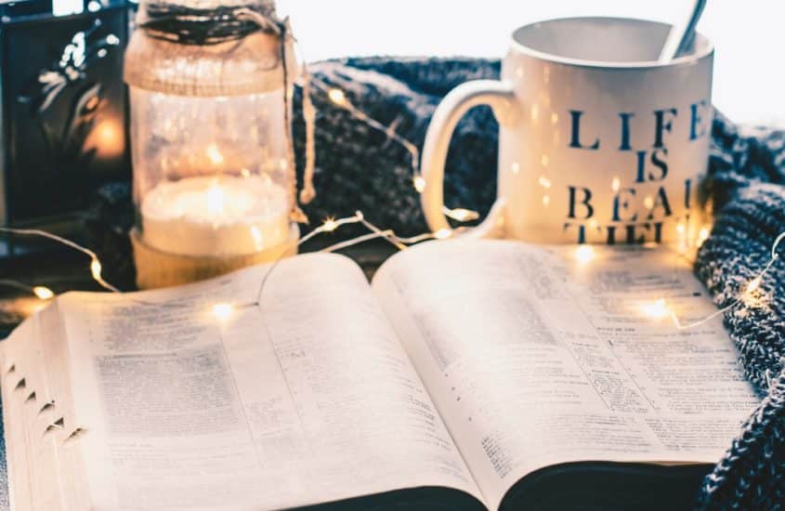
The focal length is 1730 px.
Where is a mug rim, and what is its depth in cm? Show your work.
Location: (608, 62)
Endpoints: (510, 38), (713, 53)
Size in pixels = sqrt((713 - 510)**2 + (53 - 38)**2) = 204 px
True size ~ 8.5 cm
Depth = focal length * true size / size in pixels = 1730 * 8.5 / 204 = 72.1 cm
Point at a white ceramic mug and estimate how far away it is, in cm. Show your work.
Location: (589, 135)
Endpoints: (425, 171), (709, 107)
Size in pixels = sqrt((709 - 425)**2 + (171 - 107)**2) = 291 px
True size ~ 12.6 cm
Depth = focal length * true size / size in pixels = 1730 * 12.6 / 291 = 74.9 cm
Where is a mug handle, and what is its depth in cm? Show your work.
Location: (442, 143)
Endpoints: (442, 229), (479, 80)
Size in pixels = sqrt((479 - 442)**2 + (229 - 80)**2) = 154 px
True size ~ 6.7 cm
Depth = focal length * true size / size in pixels = 1730 * 6.7 / 154 = 75.3 cm
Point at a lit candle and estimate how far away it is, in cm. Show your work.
Location: (216, 216)
Endpoints: (142, 219), (287, 212)
Size in pixels = sqrt((287 - 142)**2 + (219 - 212)**2) = 145 px
True size ~ 6.4 cm
Depth = focal length * true size / size in pixels = 1730 * 6.4 / 145 = 76.4 cm
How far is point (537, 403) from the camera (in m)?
0.640
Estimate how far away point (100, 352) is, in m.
0.681
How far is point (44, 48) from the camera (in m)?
0.763
